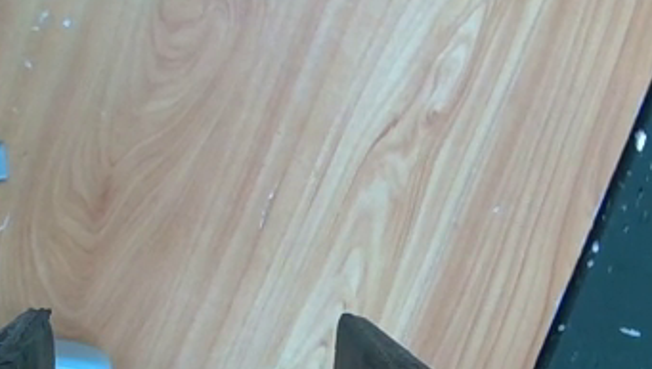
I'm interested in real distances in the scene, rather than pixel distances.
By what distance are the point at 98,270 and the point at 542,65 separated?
17.3 centimetres

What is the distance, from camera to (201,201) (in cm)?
27.7

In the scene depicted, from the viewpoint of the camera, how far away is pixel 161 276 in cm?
27.4

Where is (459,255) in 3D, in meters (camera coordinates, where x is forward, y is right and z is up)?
(0.307, 0.047, -0.026)

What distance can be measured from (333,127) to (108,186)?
0.08 m

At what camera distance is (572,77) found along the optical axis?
0.32 m

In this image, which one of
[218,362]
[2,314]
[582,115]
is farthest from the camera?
[582,115]

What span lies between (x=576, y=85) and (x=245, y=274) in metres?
0.14

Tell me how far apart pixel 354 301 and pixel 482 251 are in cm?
5.1

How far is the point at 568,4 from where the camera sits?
0.31m

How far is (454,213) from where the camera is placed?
12.02 inches

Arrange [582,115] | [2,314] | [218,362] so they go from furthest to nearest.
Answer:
1. [582,115]
2. [218,362]
3. [2,314]

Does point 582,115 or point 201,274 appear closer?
point 201,274

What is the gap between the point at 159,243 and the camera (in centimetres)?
27.4

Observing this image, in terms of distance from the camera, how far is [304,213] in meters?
0.29

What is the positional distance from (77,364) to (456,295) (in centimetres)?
13.9

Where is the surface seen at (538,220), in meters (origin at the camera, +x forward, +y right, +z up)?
(0.315, 0.076, -0.014)

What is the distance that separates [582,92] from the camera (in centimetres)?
31.7

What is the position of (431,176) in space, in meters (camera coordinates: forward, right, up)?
(0.302, 0.036, 0.002)

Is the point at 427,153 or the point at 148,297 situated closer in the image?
the point at 148,297

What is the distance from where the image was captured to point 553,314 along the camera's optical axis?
12.59 inches

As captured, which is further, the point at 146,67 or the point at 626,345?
the point at 626,345

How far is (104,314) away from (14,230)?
0.04 m
